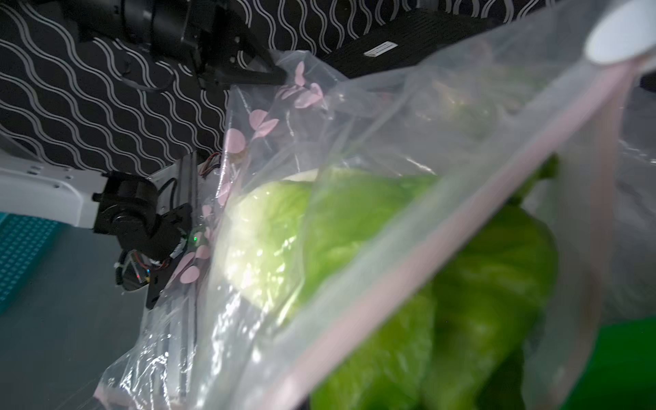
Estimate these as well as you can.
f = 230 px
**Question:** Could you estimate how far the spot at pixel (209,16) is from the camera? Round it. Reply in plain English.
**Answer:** The camera is separated from the spot at pixel (209,16) by 23 cm.

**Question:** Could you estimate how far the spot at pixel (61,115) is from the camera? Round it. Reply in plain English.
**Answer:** The camera is separated from the spot at pixel (61,115) by 48 cm.

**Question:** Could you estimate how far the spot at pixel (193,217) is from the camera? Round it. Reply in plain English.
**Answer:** The camera is separated from the spot at pixel (193,217) by 47 cm.

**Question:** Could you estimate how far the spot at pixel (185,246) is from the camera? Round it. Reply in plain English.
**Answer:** The camera is separated from the spot at pixel (185,246) by 42 cm.

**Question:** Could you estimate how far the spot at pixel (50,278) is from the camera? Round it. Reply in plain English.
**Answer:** The camera is separated from the spot at pixel (50,278) by 48 cm.

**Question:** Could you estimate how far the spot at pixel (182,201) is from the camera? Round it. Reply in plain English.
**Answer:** The camera is separated from the spot at pixel (182,201) by 51 cm.

